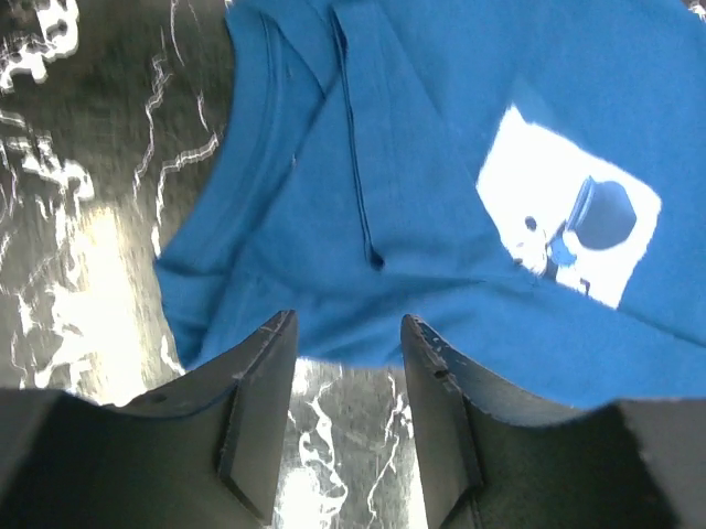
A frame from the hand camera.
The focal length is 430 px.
**Question:** Sighting down the gripper, is the blue t-shirt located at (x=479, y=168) within 4cm of that line?
**Answer:** Nope.

**Question:** What is the forward (approach-axis) distance from the jaw tips to the blue t-shirt?
**Answer:** ~15.7cm.

